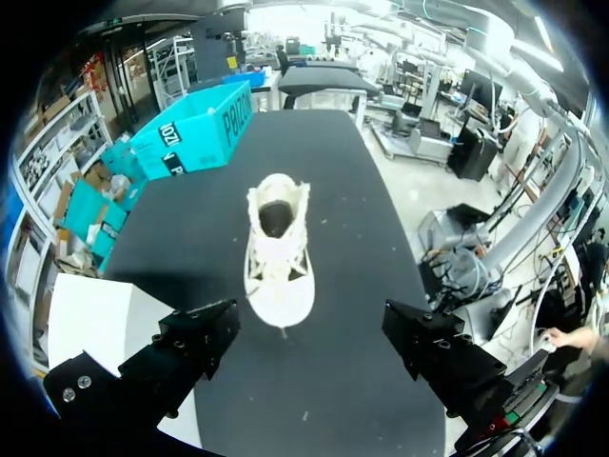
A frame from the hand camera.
Question: Find the depth of the shoe at [277, 248]. I need it in centimeters. Return JSON.
Answer: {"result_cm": 23.8}

Question: Camera distance of the spot at [392, 298]? I need it in centimeters. Return JSON.
Answer: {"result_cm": 28.9}

Question: the spot at [393, 90] further from lens than the spot at [202, 236]
Return JSON.
Answer: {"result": true}

Question: Does the spot at [270, 313] lie farther from the camera than the spot at [454, 293]? Return JSON.
Answer: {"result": false}

Question: Guess how far the spot at [309, 221] is from the lens. I need it in centimeters. Return JSON.
Answer: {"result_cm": 37.0}

Question: depth from camera for the spot at [444, 306]
I need it in centimeters. Return JSON.
Answer: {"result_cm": 85.8}

Question: Distance from the shoe at [277, 248] to the spot at [202, 236]? I need it in centimeters. Return JSON.
Answer: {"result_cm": 19.4}

